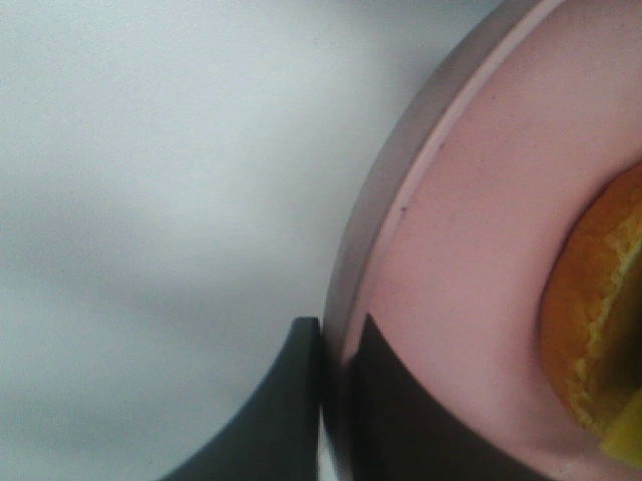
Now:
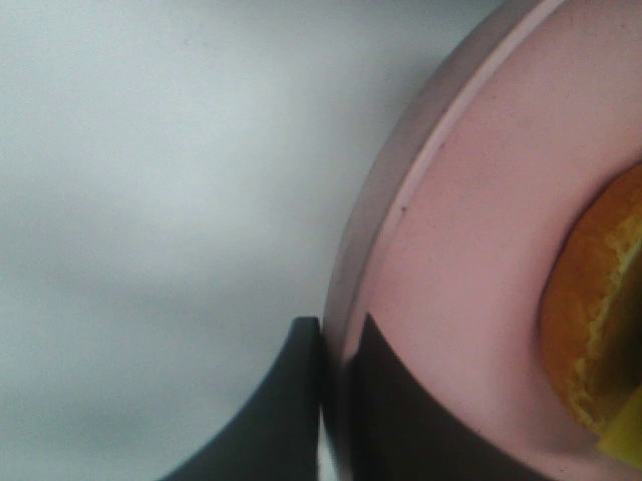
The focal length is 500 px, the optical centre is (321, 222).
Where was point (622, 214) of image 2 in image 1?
moved
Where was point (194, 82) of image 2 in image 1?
[324, 84]
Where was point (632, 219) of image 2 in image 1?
moved
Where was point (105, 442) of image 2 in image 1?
[224, 415]
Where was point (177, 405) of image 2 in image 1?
hidden
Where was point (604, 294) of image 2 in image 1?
moved
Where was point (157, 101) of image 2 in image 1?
[293, 101]
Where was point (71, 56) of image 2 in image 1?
[226, 59]
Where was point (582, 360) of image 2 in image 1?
moved
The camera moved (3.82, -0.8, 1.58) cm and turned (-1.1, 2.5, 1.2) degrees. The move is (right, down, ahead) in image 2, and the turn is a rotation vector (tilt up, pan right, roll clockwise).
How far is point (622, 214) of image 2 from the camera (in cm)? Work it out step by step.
Match in image 1: it moved, so can't triangulate
Estimated depth ~ 13.0 cm
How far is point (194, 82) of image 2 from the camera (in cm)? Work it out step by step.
Match in image 1: (324, 84)
Lens distortion: small
Corrected for the turn = (324, 84) rotated by (1.1, -2.5, -1.2) degrees = (299, 74)
Shift in x = 299 - 194 = 105 px
Pixels from centre = 299 - 321 = -22 px
Depth = (focal length * move right - pixels from centre * move ahead) / shift = (500 * 3.82 - (-22) * 1.58) / 105 = (1910 - (-34.76)) / 105 = 1944.76 / 105 = 18.5 cm
